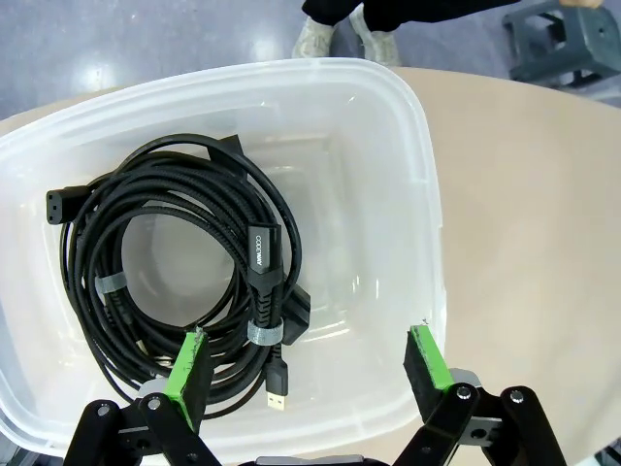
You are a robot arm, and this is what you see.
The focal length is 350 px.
For my depth test, please say which of point (x=112, y=18) and point (x=267, y=212) is the farther object.

point (x=112, y=18)

For my depth test, please say which of point (x=597, y=187) and point (x=346, y=196) is the farther object.

point (x=597, y=187)

For my depth test, please say which of point (x=528, y=341) and point (x=444, y=434) is the farther object.

point (x=528, y=341)

Using depth, how far is point (x=528, y=341) from point (x=444, y=434), in cm? Just the number.

33.3

Point (x=397, y=197) is less than 10 centimetres from camera, true? Yes or no?

No.

how far point (x=346, y=196) from point (x=397, y=197)
(Unit: cm) Just the number.

7.4

